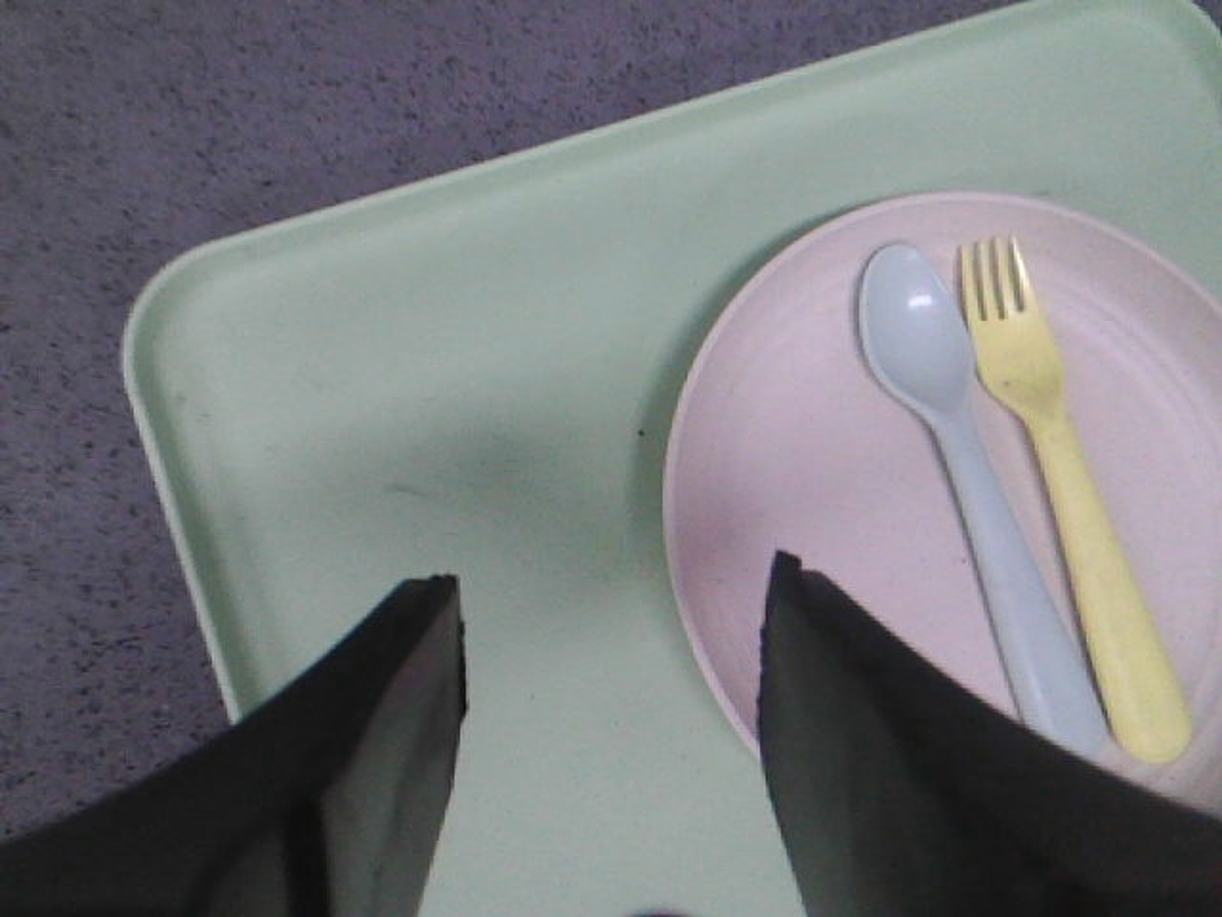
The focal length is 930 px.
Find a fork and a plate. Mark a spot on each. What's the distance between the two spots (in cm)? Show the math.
Fork: at (1020, 367), depth ≈ 29.7 cm
Plate: at (795, 457), depth ≈ 28.6 cm
Difference in the image plane ≈ 7.8 cm
Depth difference = 29.7 - 28.6 = 1.1 cm
Total distance = √(difference in the image plane² + depth difference²) = √(7.8² + 1.1²) = 7.9 cm
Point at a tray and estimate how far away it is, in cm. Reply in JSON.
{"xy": [413, 381], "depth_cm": 28.3}
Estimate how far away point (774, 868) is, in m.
0.264
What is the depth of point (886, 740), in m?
0.081
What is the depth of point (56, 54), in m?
0.296
